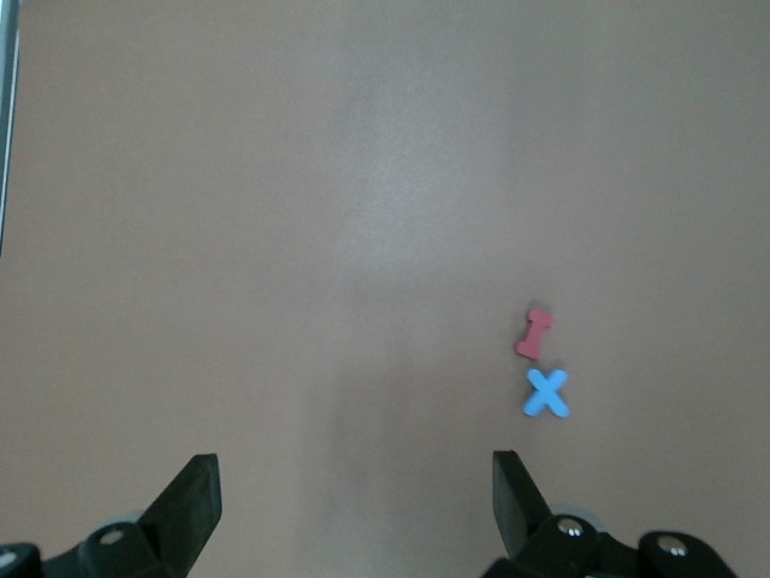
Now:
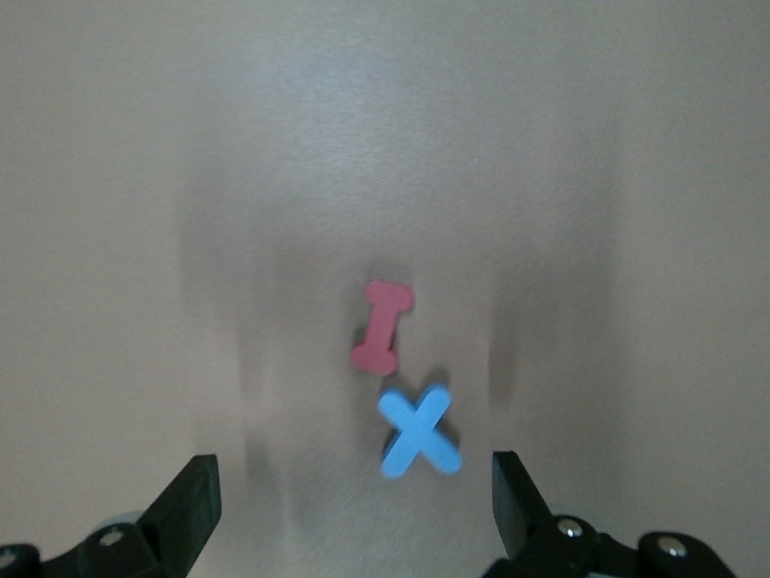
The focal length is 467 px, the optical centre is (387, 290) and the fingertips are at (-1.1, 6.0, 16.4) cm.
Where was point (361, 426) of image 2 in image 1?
[514, 386]
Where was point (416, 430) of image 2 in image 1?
[546, 391]
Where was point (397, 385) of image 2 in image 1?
[538, 366]
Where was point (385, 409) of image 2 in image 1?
[531, 377]
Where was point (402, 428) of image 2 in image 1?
[539, 388]
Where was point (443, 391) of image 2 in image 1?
[564, 372]
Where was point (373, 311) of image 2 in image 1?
[531, 324]
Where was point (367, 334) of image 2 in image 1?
[527, 336]
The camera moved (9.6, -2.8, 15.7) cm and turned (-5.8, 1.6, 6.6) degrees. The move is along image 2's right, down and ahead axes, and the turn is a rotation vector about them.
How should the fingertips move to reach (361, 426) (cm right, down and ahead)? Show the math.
Same point in image 1: (514, 386)
Lens distortion: small
Without the rotation = (514, 386) rotated by (5.8, -1.6, -6.6) degrees = (506, 323)
Parallax in x = 506 - 361 = 145 px
Pixels from centre = 506 - 387 = 119 px
Depth = (focal length * move right - pixels from centre * move ahead) / parallax = (467 * 9.6 - 119 * 15.7) / 145 = (4483.2 - 1868.3) / 145 = 2614.9 / 145 = 18.0 cm
Right of the camera = (x - centre x) * depth / focal length = (361 - 387) * 18.0 / 467 = -1.0 cm
Down from the camera = (y - centre y) * depth / focal length = (426 - 290) * 18.0 / 467 = 5.2 cm
Offset = (right, down, depth) - fingertips = (-1.0, 5.2, 18.0) - (-1.1, 6.0, 16.4) = (0.1, -0.8, 1.6) cm
If I closed now, would that point be between the fingertips? no
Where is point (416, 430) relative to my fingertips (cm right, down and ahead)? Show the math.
Same point in image 1: (546, 391)
Lens distortion: small
Without the rotation = (546, 391) rotated by (5.8, -1.6, -6.6) degrees = (537, 324)
Parallax in x = 537 - 416 = 121 px
Pixels from centre = 537 - 387 = 150 px
Depth = (focal length * move right - pixels from centre * move ahead) / parallax = (467 * 9.6 - 150 * 15.7) / 121 = (4483.2 - 2355) / 121 = 2128.2 / 121 = 17.6 cm
Right of the camera = (x - centre x) * depth / focal length = (416 - 387) * 17.6 / 467 = 1.1 cm
Down from the camera = (y - centre y) * depth / focal length = (430 - 290) * 17.6 / 467 = 5.3 cm
Offset = (right, down, depth) - fingertips = (1.1, 5.3, 17.6) - (-1.1, 6.0, 16.4) = (2.2, -0.7, 1.2) cm
If I closed now, would that point be between the fingertips? maybe
